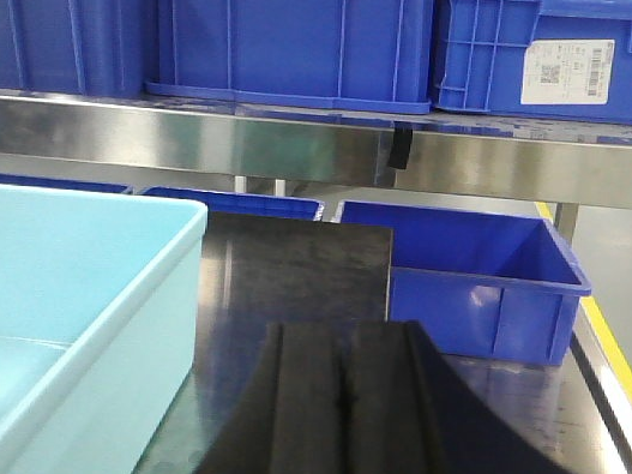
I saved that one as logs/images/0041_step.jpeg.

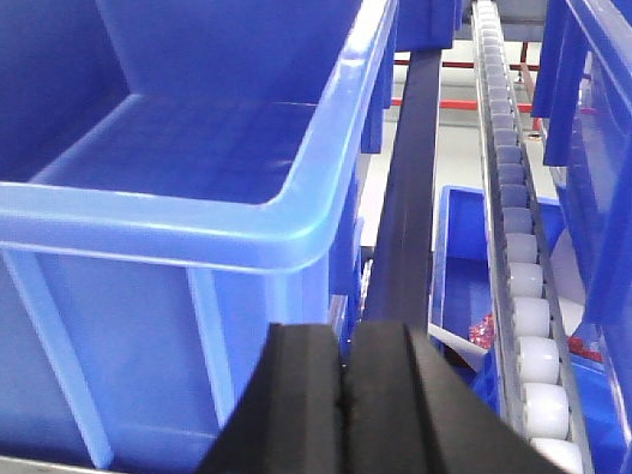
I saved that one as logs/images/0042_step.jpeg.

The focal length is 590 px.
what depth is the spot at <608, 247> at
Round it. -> 33 cm
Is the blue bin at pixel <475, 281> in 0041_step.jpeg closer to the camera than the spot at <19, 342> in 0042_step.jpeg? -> no
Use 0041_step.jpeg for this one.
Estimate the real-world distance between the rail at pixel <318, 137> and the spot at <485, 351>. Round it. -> 71 cm
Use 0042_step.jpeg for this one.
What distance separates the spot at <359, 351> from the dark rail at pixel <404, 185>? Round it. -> 38 cm
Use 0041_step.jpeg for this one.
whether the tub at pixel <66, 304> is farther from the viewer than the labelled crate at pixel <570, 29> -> no
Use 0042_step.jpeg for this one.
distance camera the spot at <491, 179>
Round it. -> 53 cm
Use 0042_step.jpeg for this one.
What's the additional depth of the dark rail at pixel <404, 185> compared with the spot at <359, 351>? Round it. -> 37 cm
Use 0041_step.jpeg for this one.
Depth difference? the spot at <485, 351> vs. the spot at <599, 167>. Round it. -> 59 cm
